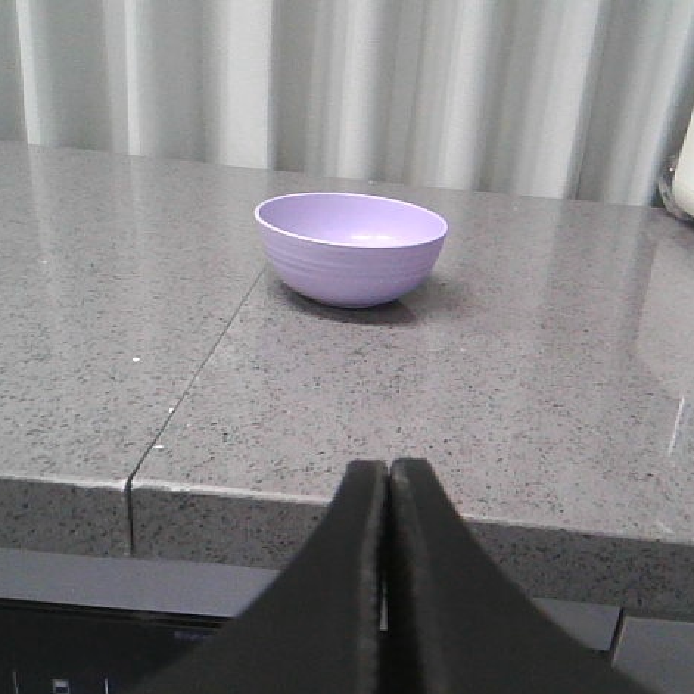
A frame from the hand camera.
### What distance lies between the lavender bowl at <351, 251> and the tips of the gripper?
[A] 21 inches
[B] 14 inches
[B]

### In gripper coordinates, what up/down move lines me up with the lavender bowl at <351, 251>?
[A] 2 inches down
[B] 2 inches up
[A]

